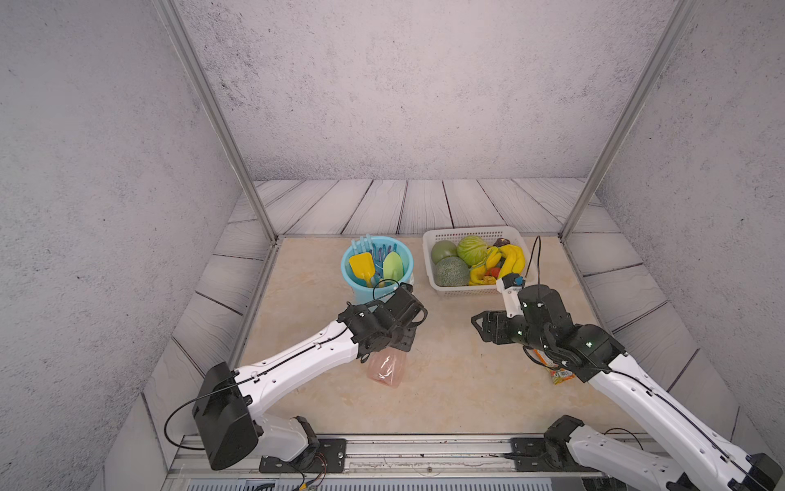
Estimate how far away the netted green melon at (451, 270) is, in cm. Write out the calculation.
True size ≈ 9.7 cm
Opposite edges: (451, 255), (451, 286)
Size in the image = 286 - 255 = 31 px
Focal length ≈ 310 px
Depth = focal length × true size / size in the image = 310 × 9.7 / 31 = 97.0 cm
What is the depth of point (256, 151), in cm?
99.5
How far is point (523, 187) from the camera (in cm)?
110.8
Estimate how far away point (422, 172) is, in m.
1.05
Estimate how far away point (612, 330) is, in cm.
100.2
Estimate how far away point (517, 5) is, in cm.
72.6
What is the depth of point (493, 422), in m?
0.80
